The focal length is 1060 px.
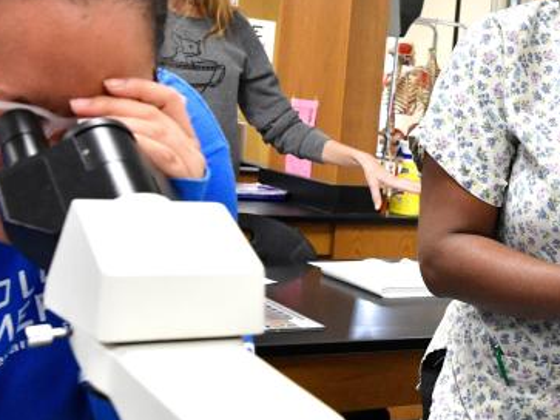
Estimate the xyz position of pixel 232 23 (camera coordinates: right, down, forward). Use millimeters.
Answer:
(-137, -557, 3255)

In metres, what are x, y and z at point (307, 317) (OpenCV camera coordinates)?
(0.06, 0.22, 2.15)

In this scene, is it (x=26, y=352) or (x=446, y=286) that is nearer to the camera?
(x=26, y=352)

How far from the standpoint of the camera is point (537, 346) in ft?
4.44

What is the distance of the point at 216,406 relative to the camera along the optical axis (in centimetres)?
43

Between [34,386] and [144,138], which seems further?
[34,386]

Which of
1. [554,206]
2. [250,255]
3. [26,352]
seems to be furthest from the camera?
[554,206]

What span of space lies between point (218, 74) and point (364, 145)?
149 cm

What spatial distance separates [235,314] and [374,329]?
1603mm

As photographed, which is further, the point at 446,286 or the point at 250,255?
the point at 446,286

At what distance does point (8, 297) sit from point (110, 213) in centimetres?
43

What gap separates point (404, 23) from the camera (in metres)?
4.67

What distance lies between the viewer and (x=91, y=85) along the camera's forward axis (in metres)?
0.76

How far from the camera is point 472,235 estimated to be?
137cm

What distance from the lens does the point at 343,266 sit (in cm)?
267

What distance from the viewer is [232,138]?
10.7 feet

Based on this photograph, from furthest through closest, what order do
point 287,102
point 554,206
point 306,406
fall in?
point 287,102
point 554,206
point 306,406

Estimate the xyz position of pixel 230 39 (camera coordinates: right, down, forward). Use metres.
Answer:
(-0.14, -0.51, 3.26)

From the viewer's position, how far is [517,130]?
136 centimetres

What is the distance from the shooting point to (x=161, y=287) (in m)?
0.49

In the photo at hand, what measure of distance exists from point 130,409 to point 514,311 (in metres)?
0.89

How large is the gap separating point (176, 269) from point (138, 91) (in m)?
0.31

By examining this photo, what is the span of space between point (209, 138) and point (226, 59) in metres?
2.18
